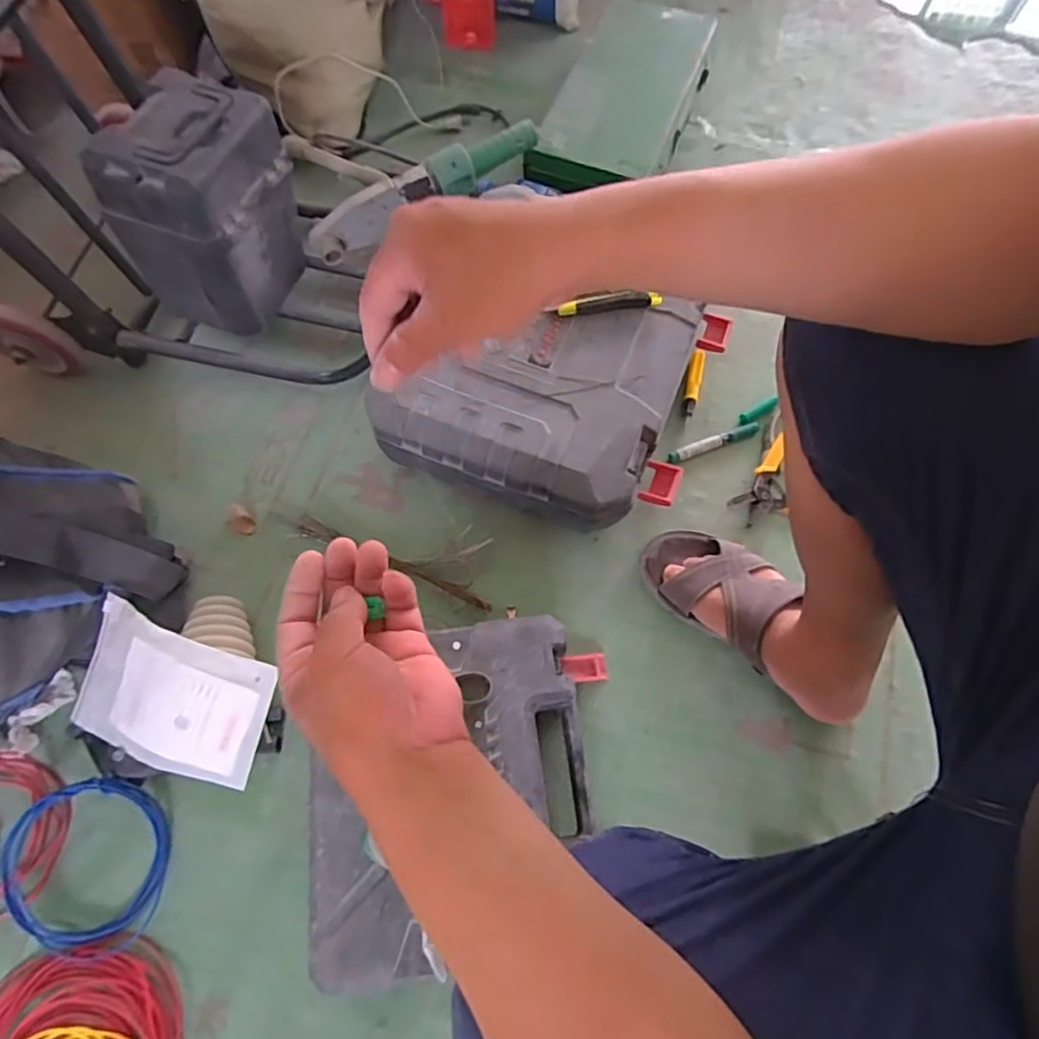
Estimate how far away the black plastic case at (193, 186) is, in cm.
71.7
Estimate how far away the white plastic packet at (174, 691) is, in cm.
63.1
